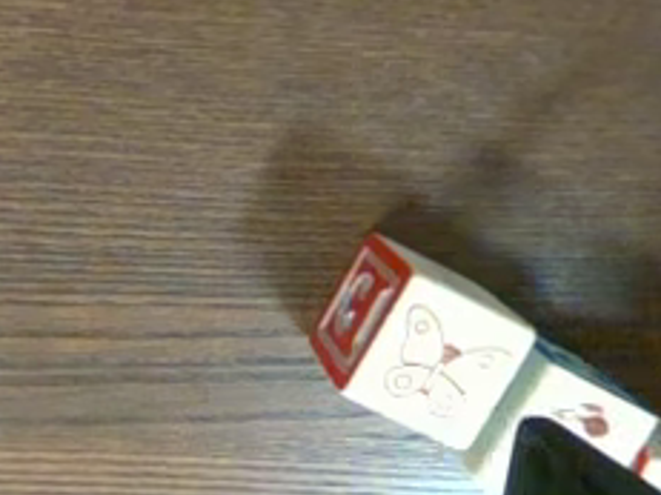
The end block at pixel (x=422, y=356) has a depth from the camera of 0.196 m.
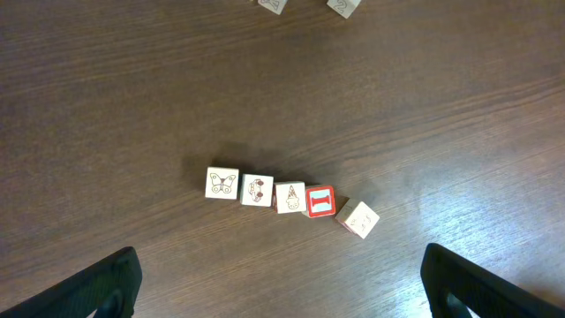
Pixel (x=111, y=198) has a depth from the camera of 0.287 m.
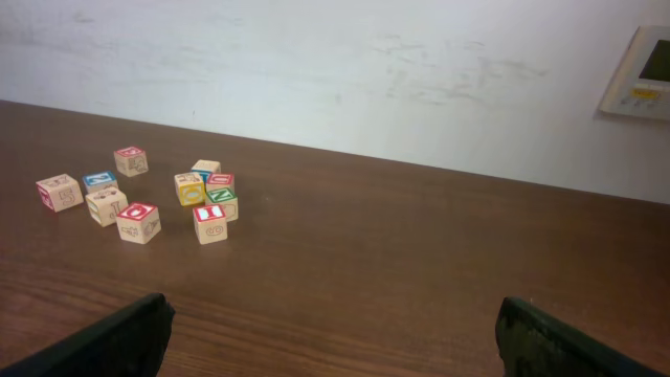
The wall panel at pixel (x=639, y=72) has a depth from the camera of 0.499 m.
